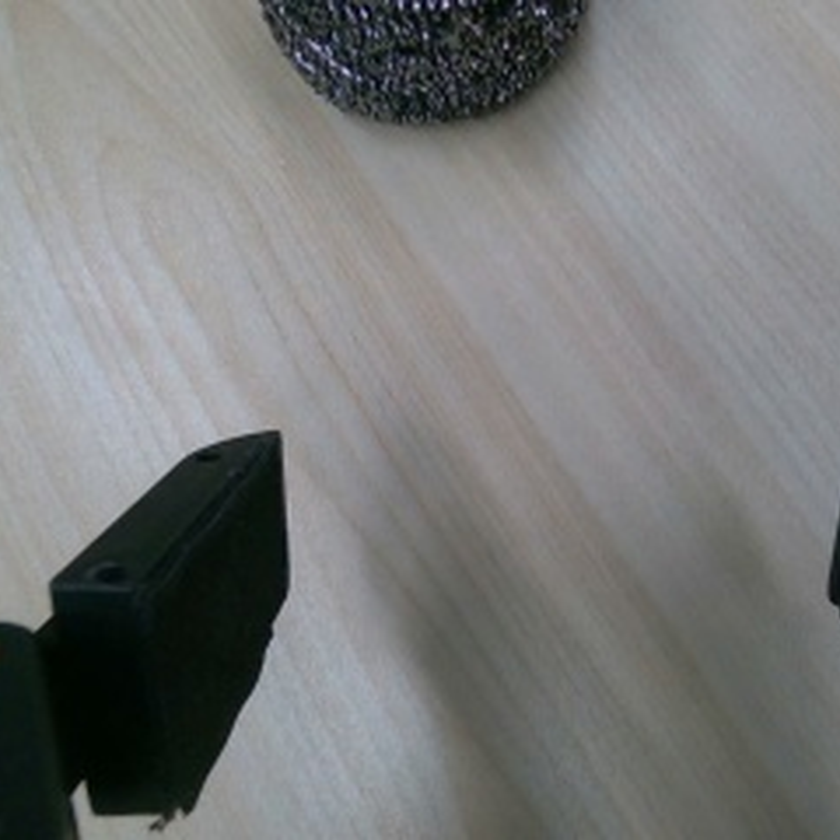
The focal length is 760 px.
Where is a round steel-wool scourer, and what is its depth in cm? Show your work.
Position in the image: (407, 61)
Edges: (292, 61), (554, 61)
Size in the image = 554 - 292 = 262 px
Actual size ≈ 4.5 cm
Depth = focal length * actual size / size in the image = 760 * 4.5 / 262 = 13.1 cm
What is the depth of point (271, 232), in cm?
13.7
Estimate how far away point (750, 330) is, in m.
0.126
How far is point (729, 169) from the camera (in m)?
0.130
